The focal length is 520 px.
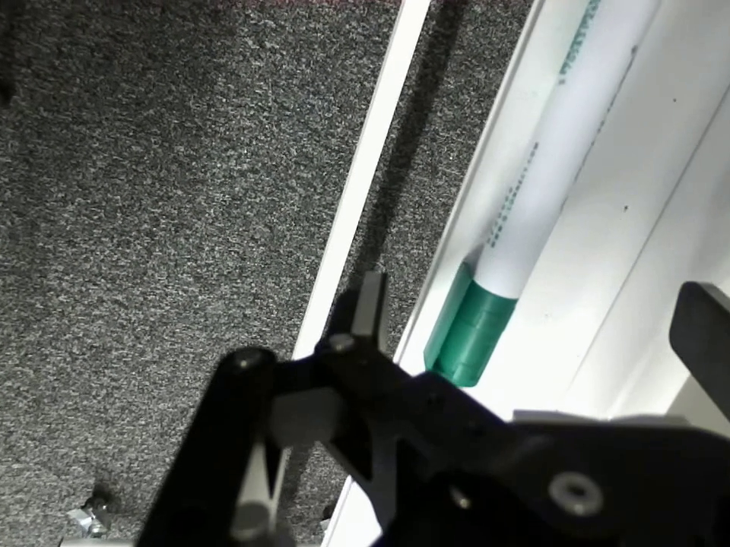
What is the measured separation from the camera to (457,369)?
166 millimetres

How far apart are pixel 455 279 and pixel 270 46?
66.6 centimetres

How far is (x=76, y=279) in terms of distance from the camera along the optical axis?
82.0cm

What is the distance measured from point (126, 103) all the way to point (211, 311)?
33.8 cm

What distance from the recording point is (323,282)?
67.5 cm

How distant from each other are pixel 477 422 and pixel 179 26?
75.4 cm

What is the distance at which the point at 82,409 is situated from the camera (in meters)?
0.915

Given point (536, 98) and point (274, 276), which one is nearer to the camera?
point (536, 98)

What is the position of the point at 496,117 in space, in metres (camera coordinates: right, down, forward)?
(0.038, -0.045, 0.147)

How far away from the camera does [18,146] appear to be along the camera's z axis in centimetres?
73.2

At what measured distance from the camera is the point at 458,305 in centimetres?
16.3

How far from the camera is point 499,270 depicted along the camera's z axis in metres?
0.155

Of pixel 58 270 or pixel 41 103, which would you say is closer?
pixel 41 103

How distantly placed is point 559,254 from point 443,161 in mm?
696

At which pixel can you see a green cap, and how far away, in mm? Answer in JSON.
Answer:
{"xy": [478, 327], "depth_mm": 162}

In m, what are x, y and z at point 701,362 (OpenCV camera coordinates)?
(0.094, 0.025, 0.139)

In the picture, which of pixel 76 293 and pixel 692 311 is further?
pixel 76 293

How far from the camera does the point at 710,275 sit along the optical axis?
0.165 meters
